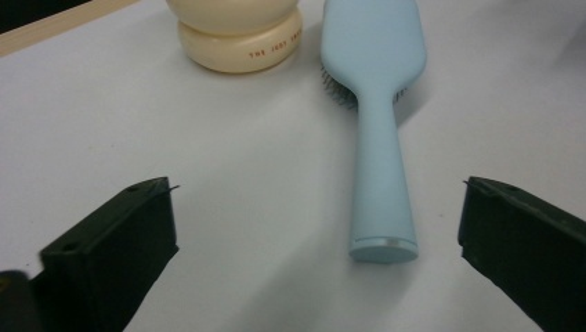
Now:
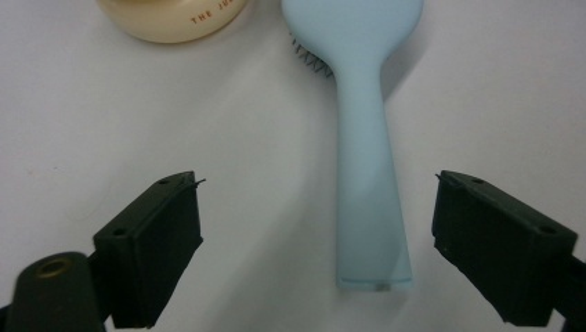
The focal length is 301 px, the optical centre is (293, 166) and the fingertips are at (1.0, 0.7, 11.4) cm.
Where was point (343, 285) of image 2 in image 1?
[356, 247]
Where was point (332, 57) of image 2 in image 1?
[354, 83]
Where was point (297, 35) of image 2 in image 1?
[328, 66]
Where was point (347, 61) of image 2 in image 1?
[367, 87]
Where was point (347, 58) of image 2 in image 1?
[367, 85]
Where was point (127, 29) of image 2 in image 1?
[196, 57]
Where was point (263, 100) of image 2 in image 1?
[295, 119]
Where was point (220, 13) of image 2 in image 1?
[271, 54]
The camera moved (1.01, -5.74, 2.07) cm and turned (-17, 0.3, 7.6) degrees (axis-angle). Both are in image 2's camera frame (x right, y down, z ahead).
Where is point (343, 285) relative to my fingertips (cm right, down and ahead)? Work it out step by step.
In image 1: (356, 247)
Lens distortion: small
Corrected for the turn = (356, 247) rotated by (17, -0.3, -7.6) degrees = (356, 147)
Parallax in y = 147 - 285 = -138 px
Pixels from centre = 147 - 166 = -19 px
Depth = (focal length × move down - pixels from centre × move ahead) / parallax = (301 × (-5.74) - (-19) × 2.07) / (-138) = (-1727.74 - (-39.33)) / (-138) = -1688.41 / (-138) = 12.2 cm
Right of the camera = (x - centre x) × depth / focal length = (343 - 293) × 12.2 / 301 = 2.0 cm
Down from the camera = (y - centre y) × depth / focal length = (285 - 166) × 12.2 / 301 = 4.8 cm
From the fingertips = (right, down, depth) - fingertips = (2.0, 4.8, 12.2) - (1.0, 0.7, 11.4) = (1.0, 4.1, 0.8) cm
Between the fingers? no
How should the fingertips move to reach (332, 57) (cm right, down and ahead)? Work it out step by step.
In image 1: (354, 83)
Lens distortion: small
Corrected for the turn = (354, 83) rotated by (17, -0.3, -7.6) degrees = (341, -34)
Parallax in y = -34 - 57 = -91 px
Pixels from centre = -34 - 166 = -200 px
Depth = (focal length × move down - pixels from centre × move ahead) / parallax = (301 × (-5.74) - (-200) × 2.07) / (-91) = (-1727.74 - (-414)) / (-91) = -1313.74 / (-91) = 14.4 cm
Right of the camera = (x - centre x) × depth / focal length = (332 - 293) × 14.4 / 301 = 1.9 cm
Down from the camera = (y - centre y) × depth / focal length = (57 - 166) × 14.4 / 301 = -5.2 cm
From the fingertips = (right, down, depth) - fingertips = (1.9, -5.2, 14.4) - (1.0, 0.7, 11.4) = (0.9, -5.9, 3.0) cm
Between the fingers? no
